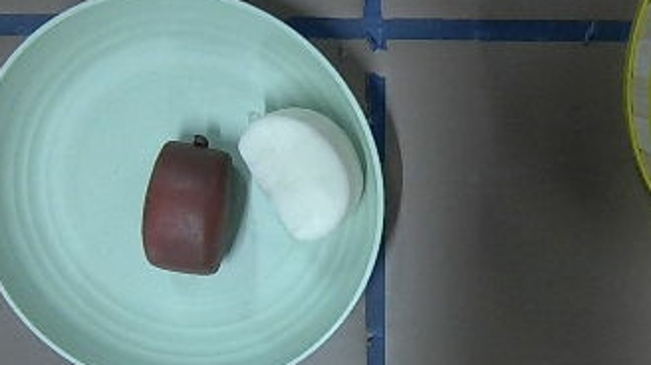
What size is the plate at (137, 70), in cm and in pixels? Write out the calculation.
Real span ≈ 19.6 cm
Opposite edges: (27, 43), (324, 340)
Span in the image = √((324 − 27)² + (340 − 43)²) = 420 px
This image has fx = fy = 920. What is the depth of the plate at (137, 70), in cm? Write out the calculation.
Distance from the camera = focal length × real span / span in the image = 920 × 19.6 / 420 = 42.9 cm
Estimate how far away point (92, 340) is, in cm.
46.1
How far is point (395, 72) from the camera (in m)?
0.454
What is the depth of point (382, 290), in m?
0.479
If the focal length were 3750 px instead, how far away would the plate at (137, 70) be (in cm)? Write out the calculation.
Distance from the camera = focal length × real span / span in the image = 3750 × 19.6 / 420 = 175.0 cm
